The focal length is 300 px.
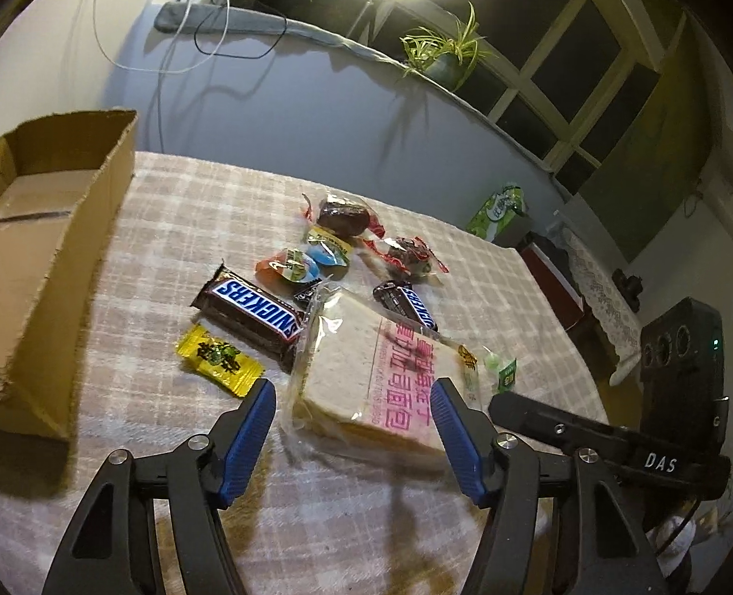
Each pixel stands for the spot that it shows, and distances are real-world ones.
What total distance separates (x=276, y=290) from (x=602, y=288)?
1.30 meters

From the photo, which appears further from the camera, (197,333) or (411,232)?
(411,232)

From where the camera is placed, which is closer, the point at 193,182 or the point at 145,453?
the point at 145,453

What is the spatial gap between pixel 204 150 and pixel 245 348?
0.67m

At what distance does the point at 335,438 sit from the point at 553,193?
1.26m

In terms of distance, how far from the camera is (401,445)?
0.13m

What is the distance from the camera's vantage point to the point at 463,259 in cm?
38.4

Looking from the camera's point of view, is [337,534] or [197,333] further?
[197,333]

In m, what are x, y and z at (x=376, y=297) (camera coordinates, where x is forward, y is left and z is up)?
(0.246, -0.008, 0.000)

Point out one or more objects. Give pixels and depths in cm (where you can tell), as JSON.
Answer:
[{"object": "open cardboard box", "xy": [57, 256]}, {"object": "bagged bread", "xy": [380, 372], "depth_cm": 15.2}, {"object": "bench", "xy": [177, 218], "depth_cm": 19.6}, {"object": "smaller Snickers", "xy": [409, 307], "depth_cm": 23.1}, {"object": "yellow candy", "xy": [218, 360], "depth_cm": 14.1}]

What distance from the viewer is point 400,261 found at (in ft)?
0.85

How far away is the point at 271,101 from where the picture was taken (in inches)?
21.65

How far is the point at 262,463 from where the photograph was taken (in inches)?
4.82

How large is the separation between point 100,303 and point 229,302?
3.43 inches

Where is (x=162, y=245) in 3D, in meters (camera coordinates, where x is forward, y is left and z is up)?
(0.173, 0.145, 0.038)

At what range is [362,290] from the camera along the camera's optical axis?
0.24m

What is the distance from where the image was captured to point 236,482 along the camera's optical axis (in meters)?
0.07

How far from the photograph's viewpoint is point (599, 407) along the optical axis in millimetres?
323
